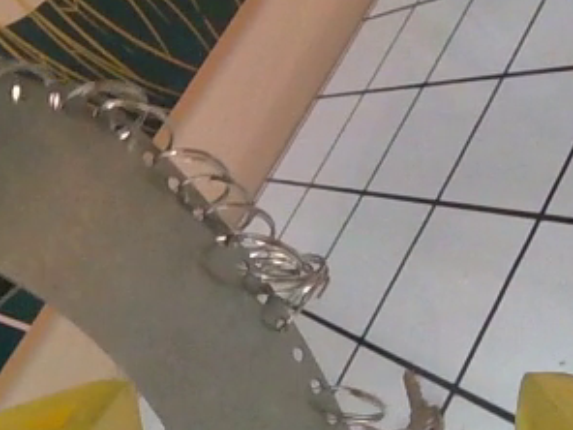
Operator: Answer this for the image: the spot at pixel [211, 386] closer to the camera than the spot at pixel [541, 409]?
Robot: No
Operator: From the camera's point of view, which is nearer: the spot at pixel [386, 293] or the spot at pixel [227, 2]? Reply in plain English.
Robot: The spot at pixel [386, 293] is nearer.
Operator: Answer this for the image: the spot at pixel [10, 121] closer to the camera than the spot at pixel [452, 99]?
Robot: Yes
